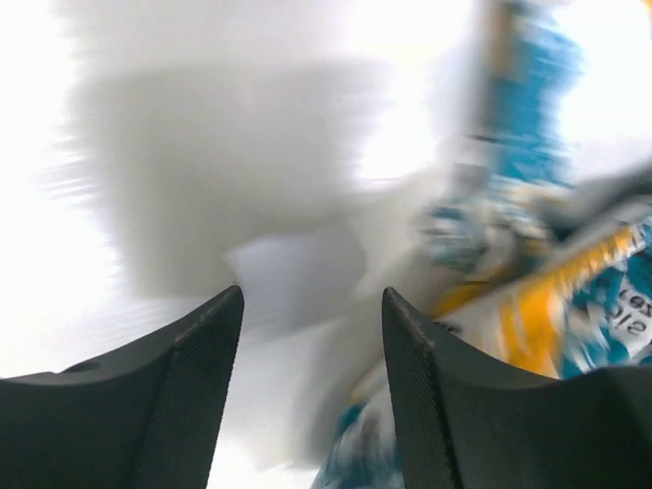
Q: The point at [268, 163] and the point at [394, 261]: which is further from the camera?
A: the point at [394, 261]
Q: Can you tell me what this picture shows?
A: Two black gripper fingers reach over a pale surface, with a shiny, crinkled item patterned in teal, orange and white on the right.
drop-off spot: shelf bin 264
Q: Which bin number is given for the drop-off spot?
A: The drop-off spot is bin 264.
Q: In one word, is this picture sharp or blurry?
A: Blurry
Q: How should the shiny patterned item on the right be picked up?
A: Pinch it gently by an edge so it isn't crushed or torn.
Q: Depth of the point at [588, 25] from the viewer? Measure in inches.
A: about 5.8 in
